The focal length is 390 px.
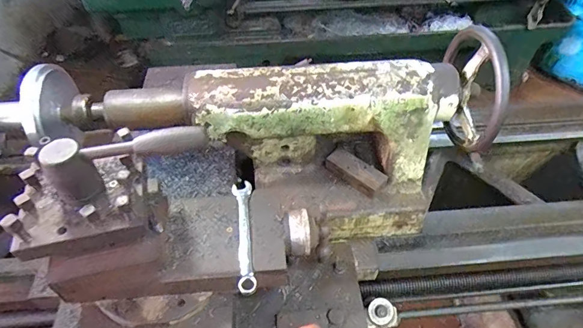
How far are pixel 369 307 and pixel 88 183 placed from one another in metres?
0.52

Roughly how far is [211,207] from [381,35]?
190.5 cm

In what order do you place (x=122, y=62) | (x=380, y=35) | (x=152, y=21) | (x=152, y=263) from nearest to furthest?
1. (x=152, y=263)
2. (x=152, y=21)
3. (x=380, y=35)
4. (x=122, y=62)

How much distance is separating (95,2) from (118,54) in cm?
70.1

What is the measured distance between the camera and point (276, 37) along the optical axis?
2.11 meters

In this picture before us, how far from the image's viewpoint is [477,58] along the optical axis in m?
0.63

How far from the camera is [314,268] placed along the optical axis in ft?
2.16

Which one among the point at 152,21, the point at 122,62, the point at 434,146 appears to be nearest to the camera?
the point at 434,146

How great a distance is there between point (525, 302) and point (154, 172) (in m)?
0.92

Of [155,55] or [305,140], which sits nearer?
[305,140]

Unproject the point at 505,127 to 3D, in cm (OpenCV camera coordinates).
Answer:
(53.7, -9.1, 97.9)

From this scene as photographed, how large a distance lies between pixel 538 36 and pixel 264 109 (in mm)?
2189

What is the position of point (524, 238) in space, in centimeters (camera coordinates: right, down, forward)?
(44.0, 14.1, 73.6)

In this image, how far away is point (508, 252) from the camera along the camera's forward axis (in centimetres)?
72.8

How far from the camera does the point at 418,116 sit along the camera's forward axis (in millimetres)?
644

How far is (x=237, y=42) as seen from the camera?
206.5cm

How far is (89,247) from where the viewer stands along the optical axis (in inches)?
17.84

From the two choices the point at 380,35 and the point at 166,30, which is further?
the point at 380,35

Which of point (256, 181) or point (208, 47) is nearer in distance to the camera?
point (256, 181)

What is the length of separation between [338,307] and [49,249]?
410 mm

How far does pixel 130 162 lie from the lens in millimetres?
492

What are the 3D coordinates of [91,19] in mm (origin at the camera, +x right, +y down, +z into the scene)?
(-1121, -811, 2184)

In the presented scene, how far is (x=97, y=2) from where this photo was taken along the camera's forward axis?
189.0 centimetres
